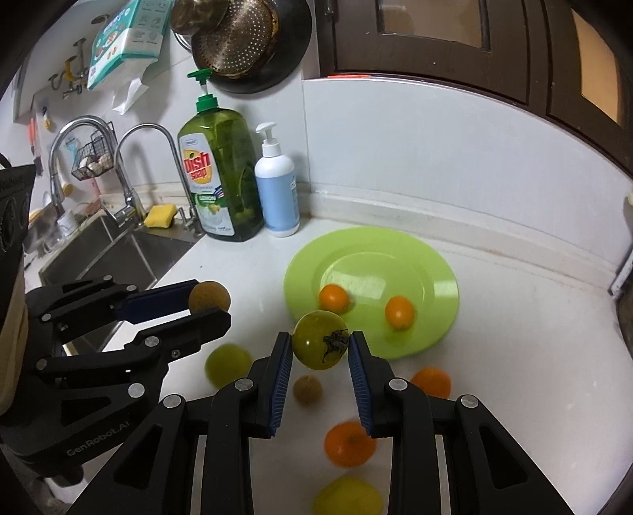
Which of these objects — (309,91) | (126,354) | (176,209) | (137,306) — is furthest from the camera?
(176,209)

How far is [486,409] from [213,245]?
17.11 inches

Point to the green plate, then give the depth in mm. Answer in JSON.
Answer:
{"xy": [435, 253], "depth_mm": 322}

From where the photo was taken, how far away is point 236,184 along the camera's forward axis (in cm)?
33.6

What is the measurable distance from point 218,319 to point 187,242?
0.41 m

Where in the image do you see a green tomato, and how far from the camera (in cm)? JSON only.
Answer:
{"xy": [316, 344], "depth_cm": 11.1}

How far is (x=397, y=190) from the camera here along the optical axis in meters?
0.37

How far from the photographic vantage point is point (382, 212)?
390mm

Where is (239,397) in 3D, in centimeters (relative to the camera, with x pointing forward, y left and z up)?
(7.0, 2.6, -4.1)

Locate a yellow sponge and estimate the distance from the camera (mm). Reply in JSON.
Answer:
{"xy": [160, 216], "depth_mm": 498}

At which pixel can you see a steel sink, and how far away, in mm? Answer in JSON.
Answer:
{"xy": [118, 253], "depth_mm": 456}

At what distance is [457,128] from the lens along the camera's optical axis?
26.3cm

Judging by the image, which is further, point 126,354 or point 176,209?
point 176,209

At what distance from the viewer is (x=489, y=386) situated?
195 mm

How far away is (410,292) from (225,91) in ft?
1.47

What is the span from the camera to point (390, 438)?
0.577ft

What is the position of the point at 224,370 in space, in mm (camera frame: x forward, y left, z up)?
(192, 84, -87)

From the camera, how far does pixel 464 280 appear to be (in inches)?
12.16

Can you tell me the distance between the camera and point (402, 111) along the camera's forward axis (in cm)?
27.8

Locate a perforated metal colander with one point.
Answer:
[245, 35]

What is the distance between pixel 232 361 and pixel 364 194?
1.076 feet

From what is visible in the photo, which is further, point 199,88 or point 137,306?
point 199,88

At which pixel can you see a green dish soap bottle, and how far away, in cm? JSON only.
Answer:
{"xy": [220, 178], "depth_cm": 31.8}
